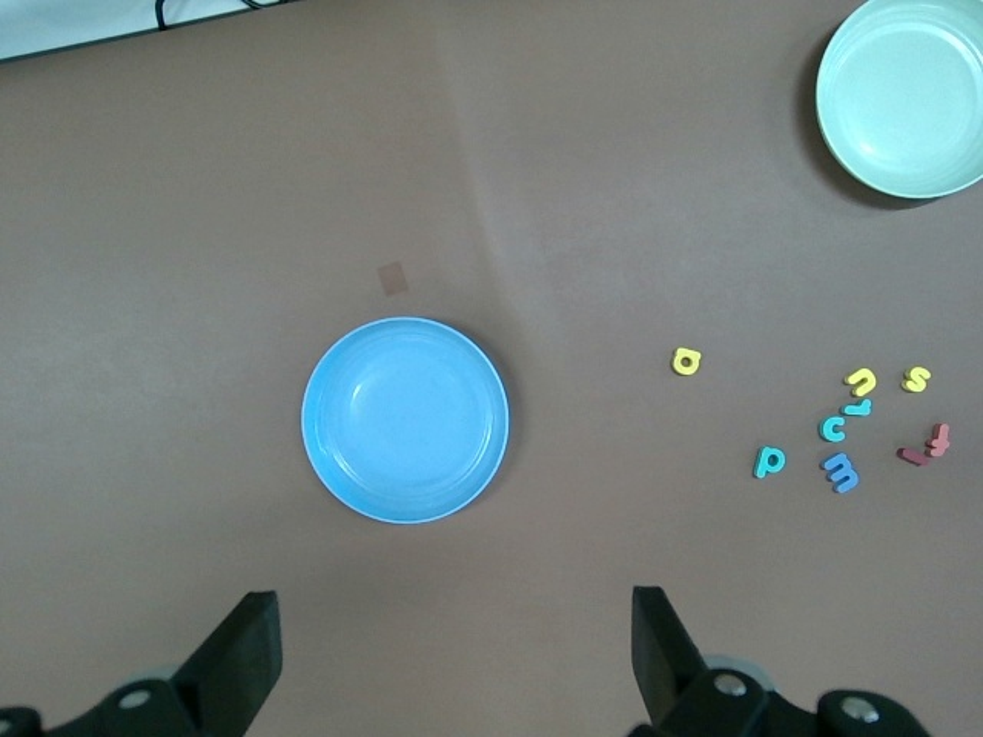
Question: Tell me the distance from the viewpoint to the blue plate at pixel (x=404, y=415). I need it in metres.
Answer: Approx. 0.585m

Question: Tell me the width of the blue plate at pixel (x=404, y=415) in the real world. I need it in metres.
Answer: Approx. 0.196m

